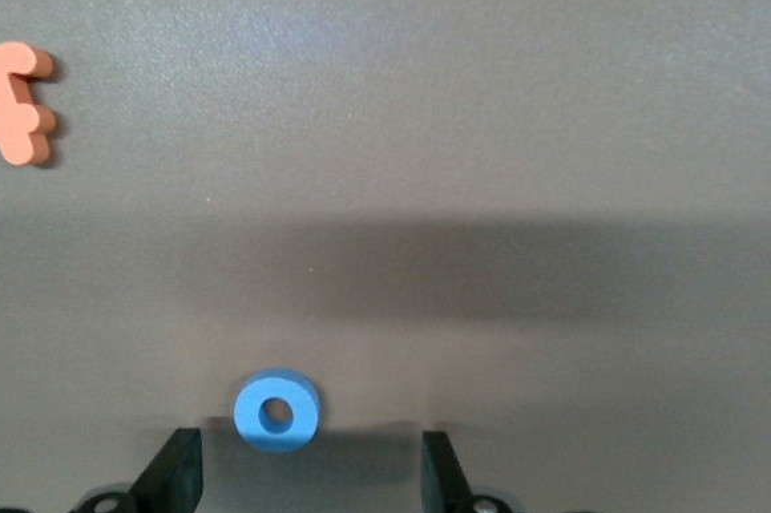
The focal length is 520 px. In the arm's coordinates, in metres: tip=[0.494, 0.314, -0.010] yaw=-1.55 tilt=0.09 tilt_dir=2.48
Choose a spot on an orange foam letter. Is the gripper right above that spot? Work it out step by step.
Orange foam letter: at (16, 124)
Where the gripper would land: (315, 453)
Gap right in the picture ≈ -0.076 m
Gap up in the picture ≈ 0.103 m
Picture right, in the arm's axes = (cos(yaw), sin(yaw)) = (cos(-1.55), sin(-1.55)) = (0.021, -1.000)
Picture up, in the arm's axes = (-sin(yaw), cos(yaw)) = (1.000, 0.021)
Move = gap right × picture right + gap up × picture up = -0.076 × (0.021, -1.000) + 0.103 × (1.000, 0.021) = (0.101, 0.078) m
Target = tip + move = (0.494, 0.314) + (0.101, 0.078) = (0.595, 0.392) m
Distance to move = √(0.101² + 0.078²) = 0.128 m
Lined up (within 0.02 m)? 0.128 ≥ 0.02, so no
